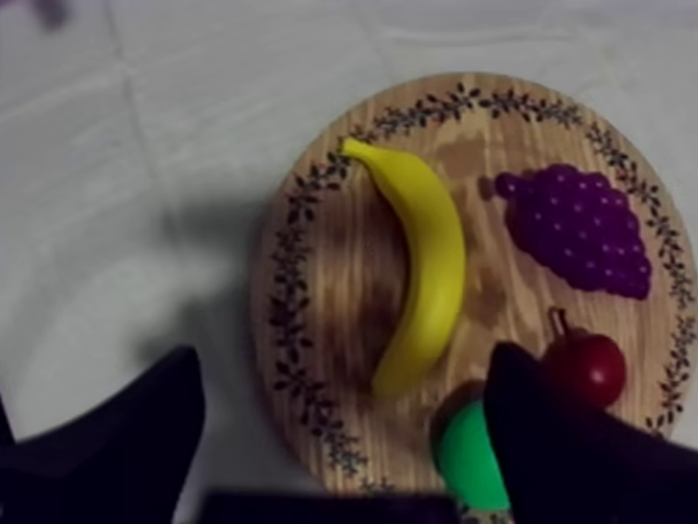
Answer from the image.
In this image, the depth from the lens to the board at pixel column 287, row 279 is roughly 30.1 centimetres.
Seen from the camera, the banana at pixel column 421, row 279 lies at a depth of 28.7 centimetres.
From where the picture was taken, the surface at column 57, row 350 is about 28.5 centimetres away.
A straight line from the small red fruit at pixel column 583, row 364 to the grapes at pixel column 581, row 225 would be 7.9 centimetres long.
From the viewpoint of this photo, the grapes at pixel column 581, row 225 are 28.6 centimetres away.
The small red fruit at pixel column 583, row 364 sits 28.3 centimetres from the camera.
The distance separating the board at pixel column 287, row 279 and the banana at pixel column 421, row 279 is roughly 7.4 centimetres.
